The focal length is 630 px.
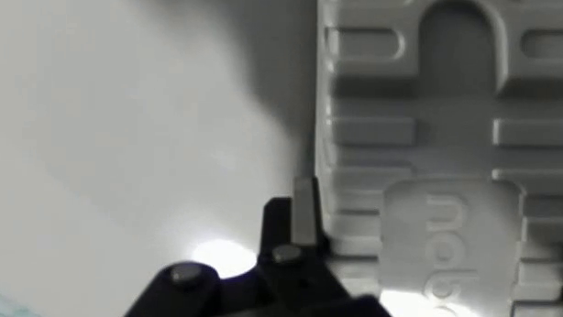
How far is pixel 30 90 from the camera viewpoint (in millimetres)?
180

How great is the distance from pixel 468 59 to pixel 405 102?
16 mm

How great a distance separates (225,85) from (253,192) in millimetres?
36

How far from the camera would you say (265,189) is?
0.198 m

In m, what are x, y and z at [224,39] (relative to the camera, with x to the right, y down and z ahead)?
(-0.016, -0.034, 0.179)

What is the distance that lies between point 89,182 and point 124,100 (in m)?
0.029

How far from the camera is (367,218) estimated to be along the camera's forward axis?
136mm

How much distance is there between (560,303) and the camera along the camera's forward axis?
14.4cm

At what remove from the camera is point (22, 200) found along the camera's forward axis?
0.193 meters

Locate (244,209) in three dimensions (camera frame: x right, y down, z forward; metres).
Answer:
(-0.012, 0.016, 0.200)

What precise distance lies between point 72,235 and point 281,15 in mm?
94

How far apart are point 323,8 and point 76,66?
0.082 meters

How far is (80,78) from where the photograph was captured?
0.180 metres

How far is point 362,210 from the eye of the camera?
0.135 metres

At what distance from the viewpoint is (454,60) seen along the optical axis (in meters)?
0.130

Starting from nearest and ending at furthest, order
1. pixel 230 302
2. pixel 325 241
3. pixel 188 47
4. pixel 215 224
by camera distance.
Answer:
pixel 230 302 → pixel 325 241 → pixel 188 47 → pixel 215 224

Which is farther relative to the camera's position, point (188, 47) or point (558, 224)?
point (188, 47)

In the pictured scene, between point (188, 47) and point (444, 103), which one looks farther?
point (188, 47)

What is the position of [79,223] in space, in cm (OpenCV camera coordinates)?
(-6.2, 2.0, 19.8)

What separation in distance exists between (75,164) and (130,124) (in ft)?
0.069

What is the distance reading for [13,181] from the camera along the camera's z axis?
19.0 cm

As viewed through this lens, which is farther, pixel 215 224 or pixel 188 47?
pixel 215 224

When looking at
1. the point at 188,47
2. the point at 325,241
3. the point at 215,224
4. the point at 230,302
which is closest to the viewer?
the point at 230,302
